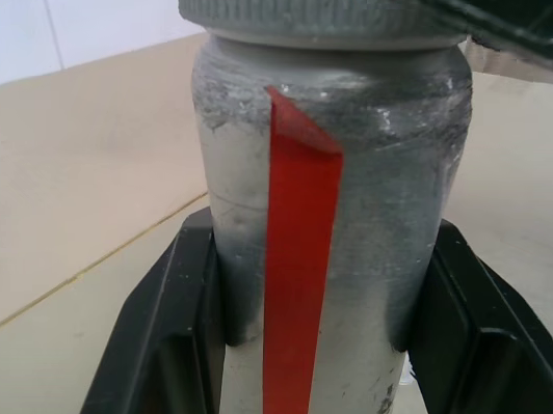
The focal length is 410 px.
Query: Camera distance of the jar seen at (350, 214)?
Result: 6 cm
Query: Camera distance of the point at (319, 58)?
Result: 5 cm
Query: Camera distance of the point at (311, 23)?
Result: 5 cm
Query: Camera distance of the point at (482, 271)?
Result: 7 cm
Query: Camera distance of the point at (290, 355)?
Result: 7 cm
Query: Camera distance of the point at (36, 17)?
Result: 53 cm
